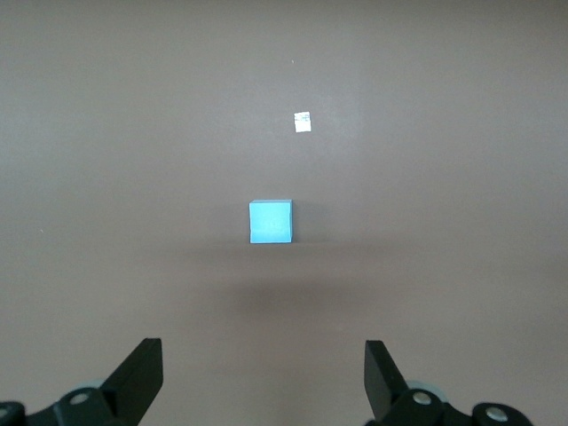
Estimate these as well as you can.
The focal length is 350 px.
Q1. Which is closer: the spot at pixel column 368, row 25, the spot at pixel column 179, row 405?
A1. The spot at pixel column 368, row 25.

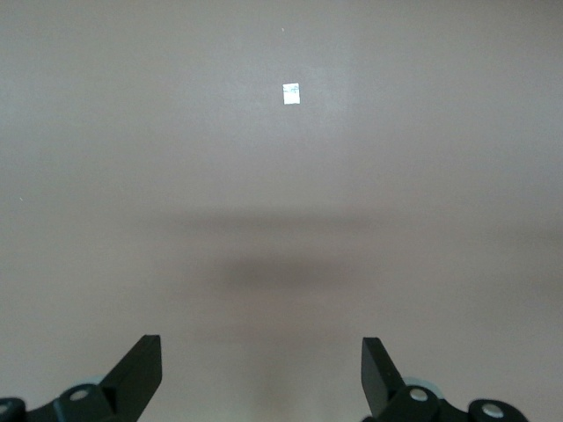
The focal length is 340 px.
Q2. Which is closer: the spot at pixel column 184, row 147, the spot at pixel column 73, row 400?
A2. The spot at pixel column 73, row 400.

